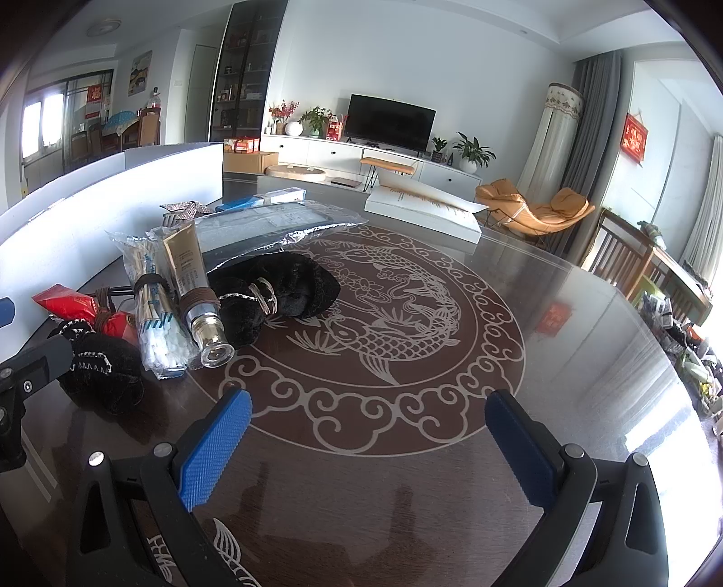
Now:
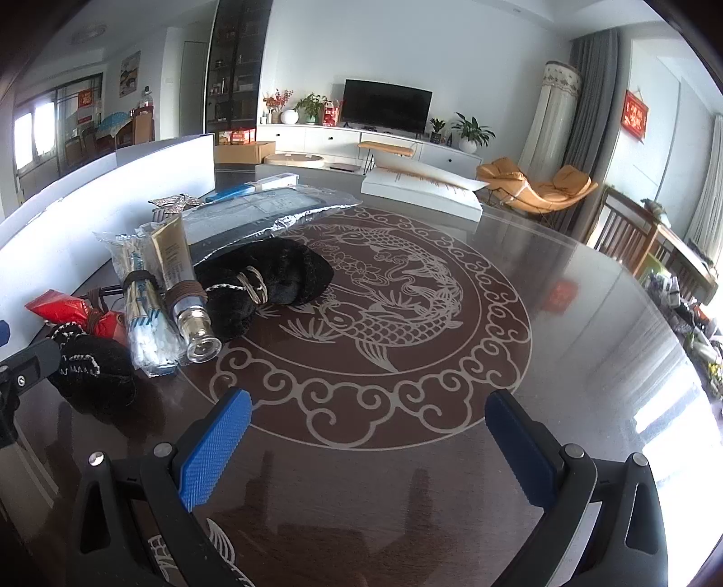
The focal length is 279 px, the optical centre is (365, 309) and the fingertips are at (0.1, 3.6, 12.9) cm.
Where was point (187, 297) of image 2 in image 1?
[201, 303]
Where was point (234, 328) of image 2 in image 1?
[245, 336]
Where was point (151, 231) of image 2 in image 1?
[162, 235]
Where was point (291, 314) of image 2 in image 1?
[298, 326]
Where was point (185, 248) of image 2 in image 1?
[199, 255]
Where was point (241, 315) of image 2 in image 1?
[253, 324]
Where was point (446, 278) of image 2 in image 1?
[445, 298]
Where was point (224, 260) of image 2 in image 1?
[236, 270]
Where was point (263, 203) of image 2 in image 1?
[273, 216]
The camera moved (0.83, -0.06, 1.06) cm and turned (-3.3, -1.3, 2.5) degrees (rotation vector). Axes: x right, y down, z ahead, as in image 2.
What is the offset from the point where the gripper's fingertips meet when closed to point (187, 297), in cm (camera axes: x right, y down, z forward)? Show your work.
In image 1: (201, 303)
Lens distortion: too large to triangulate
Estimated depth ≈ 13.5 cm
Right of the camera ≈ -10.2 cm
Down from the camera ≈ -0.7 cm
Offset = (right, down, depth) − fingertips = (-10.2, -0.7, 13.5) − (0.1, 3.6, 12.9) = (-10.3, -4.3, 0.6) cm
Is that point where the fingertips would close? no
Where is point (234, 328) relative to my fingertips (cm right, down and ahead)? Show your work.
In image 1: (245, 336)
Lens distortion: too large to triangulate
Estimated depth ≈ 16.0 cm
Right of the camera ≈ -8.2 cm
Down from the camera ≈ 1.2 cm
Offset = (right, down, depth) − fingertips = (-8.2, 1.2, 16.0) − (0.1, 3.6, 12.9) = (-8.3, -2.4, 3.1) cm
Is that point where the fingertips would close? no
